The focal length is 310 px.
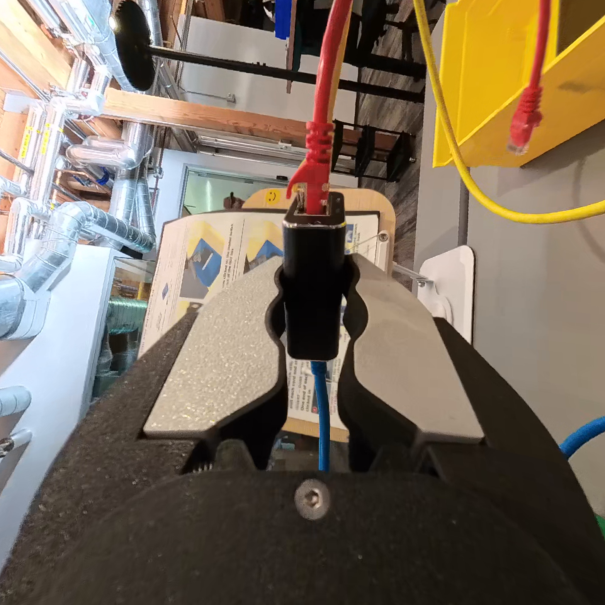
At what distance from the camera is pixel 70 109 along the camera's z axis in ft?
8.134

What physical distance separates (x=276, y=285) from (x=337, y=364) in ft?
1.058

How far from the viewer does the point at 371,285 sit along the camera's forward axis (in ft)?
0.348

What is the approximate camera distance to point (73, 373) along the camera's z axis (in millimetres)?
2601

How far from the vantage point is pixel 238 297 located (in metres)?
0.102

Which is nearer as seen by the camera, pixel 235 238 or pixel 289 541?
pixel 289 541

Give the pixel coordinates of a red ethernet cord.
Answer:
[332,42]

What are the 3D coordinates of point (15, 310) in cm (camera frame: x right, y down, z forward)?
(-199.9, 4.7, 229.8)

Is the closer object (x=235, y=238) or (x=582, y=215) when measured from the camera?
(x=582, y=215)

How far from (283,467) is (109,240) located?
4.041 meters

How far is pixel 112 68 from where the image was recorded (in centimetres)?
271.9

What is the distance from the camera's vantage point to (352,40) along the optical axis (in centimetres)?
241.5

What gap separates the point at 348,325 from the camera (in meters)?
0.105

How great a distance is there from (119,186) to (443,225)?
366.7 centimetres

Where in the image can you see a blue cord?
(323,415)

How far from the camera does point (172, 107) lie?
2771 millimetres

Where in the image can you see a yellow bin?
(529, 42)

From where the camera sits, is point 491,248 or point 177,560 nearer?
point 177,560

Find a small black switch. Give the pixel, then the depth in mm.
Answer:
(313, 311), 116 mm

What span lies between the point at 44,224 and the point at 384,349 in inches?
129.94

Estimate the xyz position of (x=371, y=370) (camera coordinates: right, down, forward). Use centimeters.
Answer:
(1.7, 1.6, 7.7)
